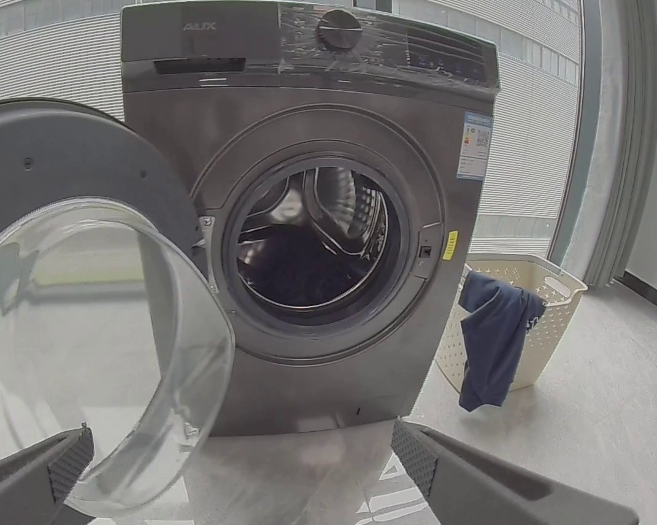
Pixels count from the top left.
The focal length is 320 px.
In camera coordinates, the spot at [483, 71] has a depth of 47 cm.
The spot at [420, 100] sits 46 cm from the camera.
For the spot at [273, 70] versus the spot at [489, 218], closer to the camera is the spot at [273, 70].
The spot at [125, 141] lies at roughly 24 cm from the camera.
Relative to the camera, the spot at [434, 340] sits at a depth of 69 cm.
